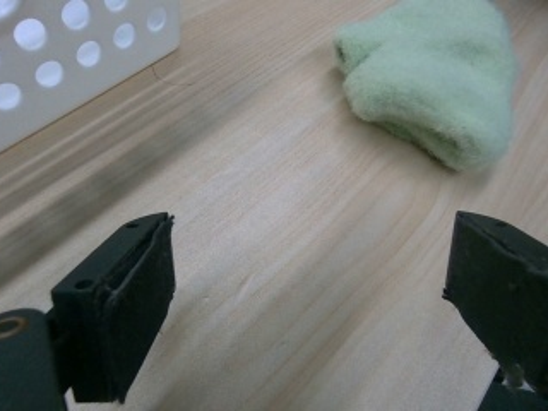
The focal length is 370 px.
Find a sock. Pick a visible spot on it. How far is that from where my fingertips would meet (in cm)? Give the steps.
Where the fingertips would meet: at (314, 230), depth ≈ 11.4 cm
Sock: at (435, 77), depth ≈ 15.0 cm
Forward = object depth − fingertip depth = 15.0 − 11.4 = 3.6 cm
Right of the fingertips ≈ 5.3 cm
Down from the fingertips ≈ -5.9 cm
Straight-line distance = √(forward² + right² + down²) = √(3.6² + 5.3² + (-5.9)²) = 8.7 cm
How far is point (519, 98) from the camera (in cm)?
19.4
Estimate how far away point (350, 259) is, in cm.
13.5
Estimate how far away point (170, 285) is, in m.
0.09
